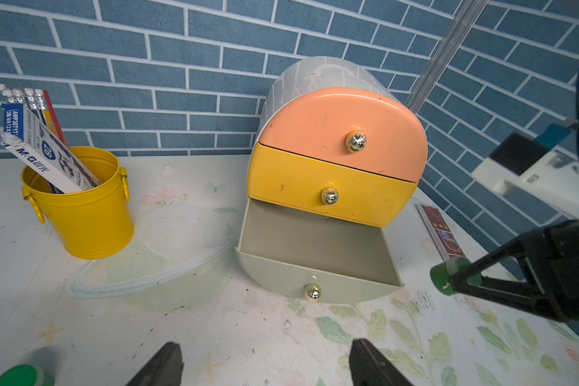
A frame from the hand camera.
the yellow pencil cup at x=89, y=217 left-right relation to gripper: left
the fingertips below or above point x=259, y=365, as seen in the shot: above
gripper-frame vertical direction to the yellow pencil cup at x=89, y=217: down
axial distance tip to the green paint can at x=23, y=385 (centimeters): 5.6
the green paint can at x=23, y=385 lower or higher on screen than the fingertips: lower
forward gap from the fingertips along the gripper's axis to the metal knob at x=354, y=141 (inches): 7.4
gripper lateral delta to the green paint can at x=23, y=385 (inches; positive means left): +8.6
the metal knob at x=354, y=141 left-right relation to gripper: right
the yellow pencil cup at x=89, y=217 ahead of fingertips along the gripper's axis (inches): 7.4
